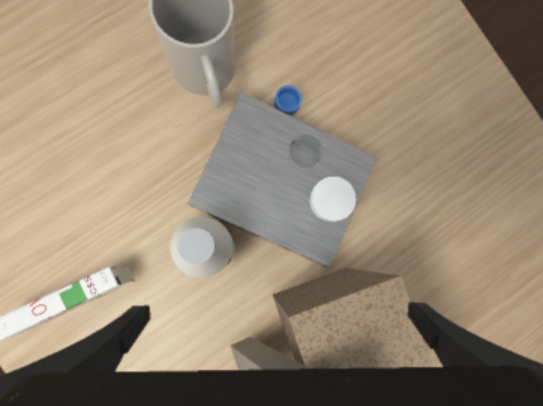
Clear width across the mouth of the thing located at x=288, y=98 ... 0.025 meters
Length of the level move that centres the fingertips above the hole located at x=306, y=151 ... 0.149 meters
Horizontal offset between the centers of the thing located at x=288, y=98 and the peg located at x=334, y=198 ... 0.133 meters
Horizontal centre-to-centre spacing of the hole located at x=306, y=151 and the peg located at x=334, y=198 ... 0.063 meters
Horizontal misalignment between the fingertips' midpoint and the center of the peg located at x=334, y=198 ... 0.119 meters
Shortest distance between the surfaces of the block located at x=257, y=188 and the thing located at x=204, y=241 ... 0.007 meters
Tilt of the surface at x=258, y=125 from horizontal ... 0°
